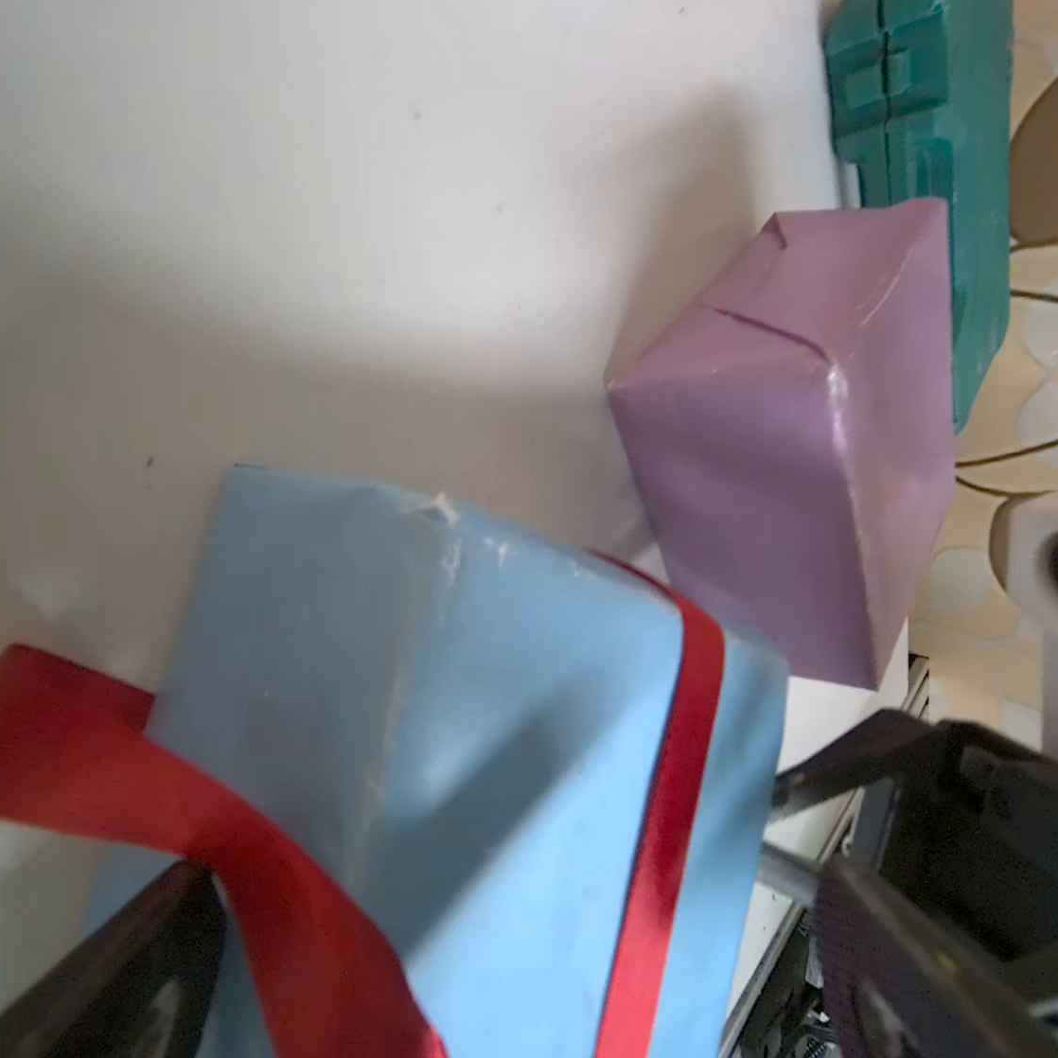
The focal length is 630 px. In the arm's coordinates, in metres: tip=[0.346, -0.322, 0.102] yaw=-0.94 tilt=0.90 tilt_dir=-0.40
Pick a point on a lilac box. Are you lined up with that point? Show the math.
Lilac box: pixel (794, 442)
Where the gripper would land if it went straight down: (504, 885)
Offset right in the image ≈ 0.135 m
Offset up in the image ≈ 0.072 m
Image right, in the arm's axes = (cos(yaw), sin(yaw)) = (cos(-0.94), sin(-0.94)) = (0.590, -0.808)
Image up, in the arm's axes = (-sin(yaw), cos(yaw)) = (0.808, 0.590)
Move = offset right * image right + offset up * image up = 0.135 * (0.590, -0.808) + 0.072 * (0.808, 0.590) = (0.138, -0.067) m
New position = tip + move = (0.346, -0.322) + (0.138, -0.067) = (0.484, -0.389) m
Distance to move = sqrt(0.138^2 + (-0.067)^2) = 0.153 m
Lined up (within 0.02 m)? 0.153 >= 0.02, so no
